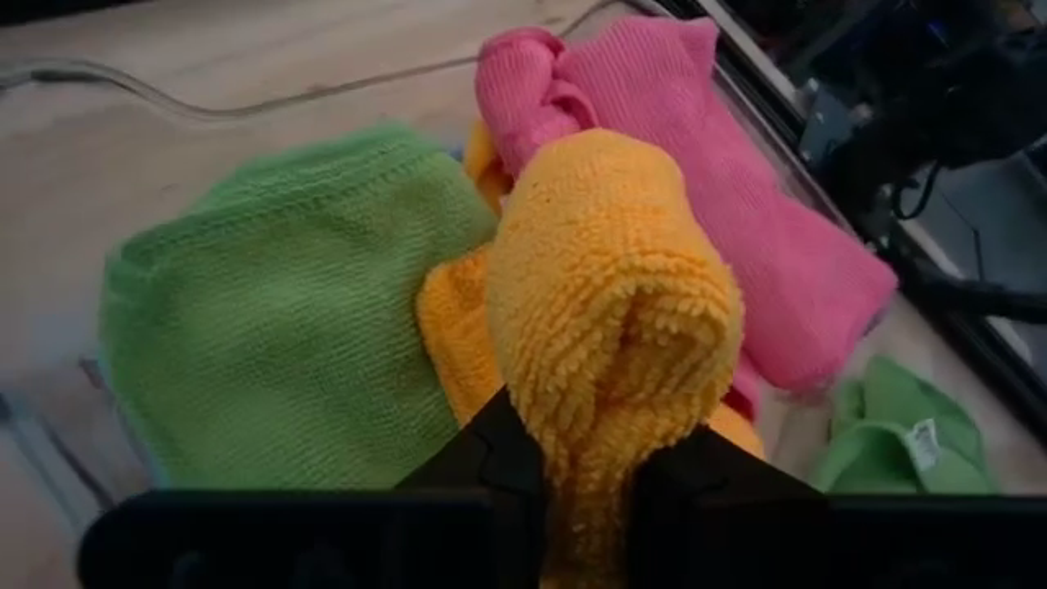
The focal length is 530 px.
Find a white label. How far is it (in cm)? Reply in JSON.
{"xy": [921, 439], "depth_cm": 29.7}
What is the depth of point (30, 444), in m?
0.134
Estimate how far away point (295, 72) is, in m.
0.228
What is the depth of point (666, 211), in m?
0.076
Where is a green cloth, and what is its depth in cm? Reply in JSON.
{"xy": [278, 390], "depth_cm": 11.1}
